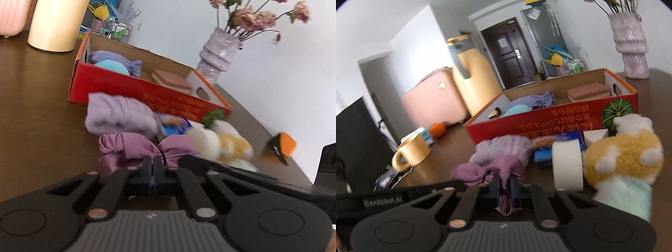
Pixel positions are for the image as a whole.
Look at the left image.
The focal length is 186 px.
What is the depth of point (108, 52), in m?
0.42
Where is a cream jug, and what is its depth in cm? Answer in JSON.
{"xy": [62, 7], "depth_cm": 34.0}
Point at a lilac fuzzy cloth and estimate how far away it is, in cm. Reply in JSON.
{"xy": [119, 113], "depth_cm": 24.3}
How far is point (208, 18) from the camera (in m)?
1.06
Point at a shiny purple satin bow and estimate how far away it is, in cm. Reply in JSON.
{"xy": [129, 149], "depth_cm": 15.8}
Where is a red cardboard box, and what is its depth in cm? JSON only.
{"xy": [114, 81], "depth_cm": 27.3}
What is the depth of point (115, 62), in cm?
37.9
